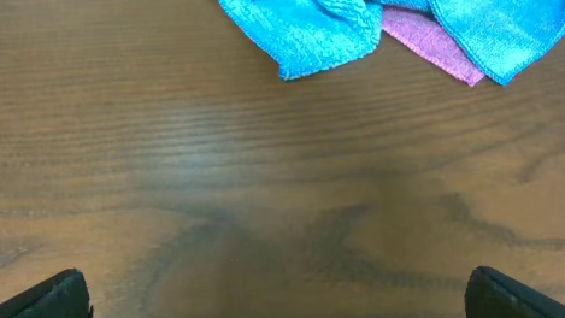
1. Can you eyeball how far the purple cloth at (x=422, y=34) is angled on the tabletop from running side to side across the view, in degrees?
41 degrees
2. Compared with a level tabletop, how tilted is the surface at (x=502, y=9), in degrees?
11 degrees
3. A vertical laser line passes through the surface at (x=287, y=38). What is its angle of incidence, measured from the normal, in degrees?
7 degrees
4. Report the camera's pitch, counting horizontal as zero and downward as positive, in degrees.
61 degrees
